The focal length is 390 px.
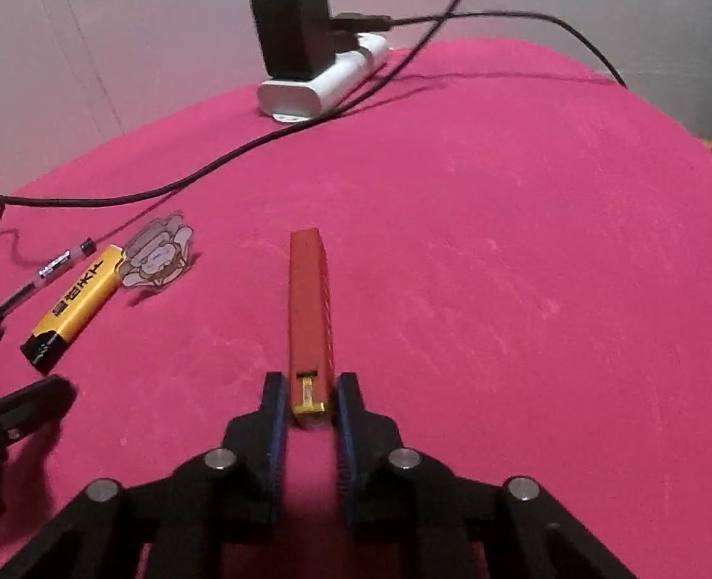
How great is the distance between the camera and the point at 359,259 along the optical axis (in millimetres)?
171

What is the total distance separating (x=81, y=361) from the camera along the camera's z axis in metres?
0.151

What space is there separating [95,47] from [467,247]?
34.9 cm

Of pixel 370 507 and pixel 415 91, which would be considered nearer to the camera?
pixel 370 507

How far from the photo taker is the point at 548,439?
0.371 feet

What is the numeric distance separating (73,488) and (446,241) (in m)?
0.193

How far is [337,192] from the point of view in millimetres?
202

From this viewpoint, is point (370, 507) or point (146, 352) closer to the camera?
point (370, 507)

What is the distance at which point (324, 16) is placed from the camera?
0.729 feet

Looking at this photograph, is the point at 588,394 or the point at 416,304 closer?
the point at 588,394

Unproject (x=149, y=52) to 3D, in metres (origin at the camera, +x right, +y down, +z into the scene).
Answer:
(-0.180, -0.216, 0.268)

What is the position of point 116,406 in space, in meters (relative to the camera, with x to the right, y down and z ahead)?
(-0.098, 0.050, 0.135)

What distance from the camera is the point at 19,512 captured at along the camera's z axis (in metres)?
0.101

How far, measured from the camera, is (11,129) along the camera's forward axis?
0.251 meters

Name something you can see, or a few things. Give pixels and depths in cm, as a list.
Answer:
- long red bar (307, 310): 13.9 cm

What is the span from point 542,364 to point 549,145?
0.151 meters

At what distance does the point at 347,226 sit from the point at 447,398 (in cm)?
9.5

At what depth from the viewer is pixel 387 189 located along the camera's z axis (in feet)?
0.651
